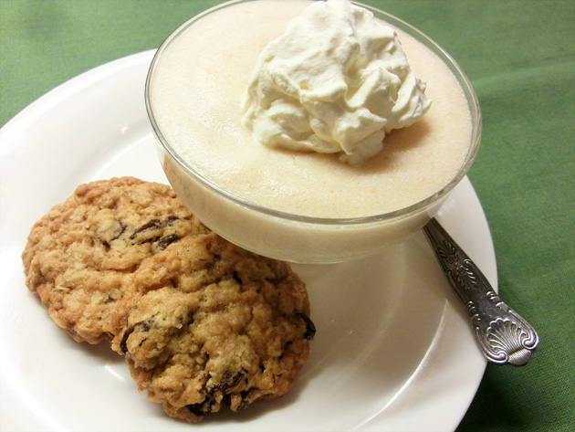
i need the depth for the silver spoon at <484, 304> The silver spoon at <484, 304> sits about 22.2 centimetres away.
